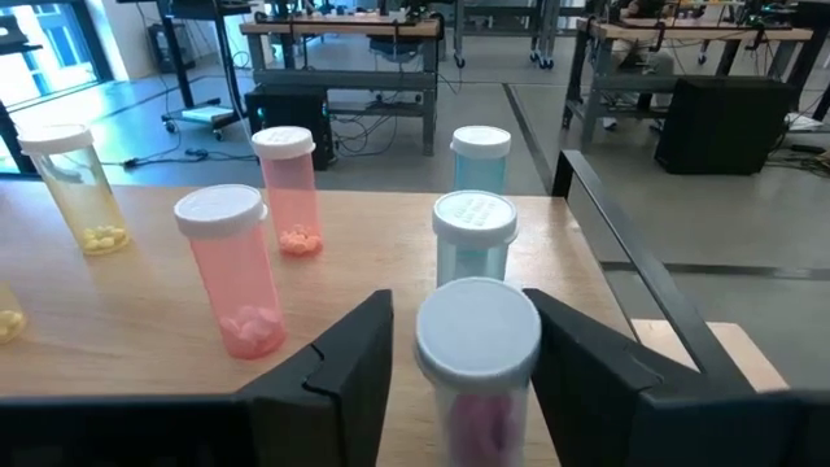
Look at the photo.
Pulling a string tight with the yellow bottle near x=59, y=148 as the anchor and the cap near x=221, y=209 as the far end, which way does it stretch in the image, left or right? Right.
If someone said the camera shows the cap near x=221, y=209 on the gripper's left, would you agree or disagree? Agree.
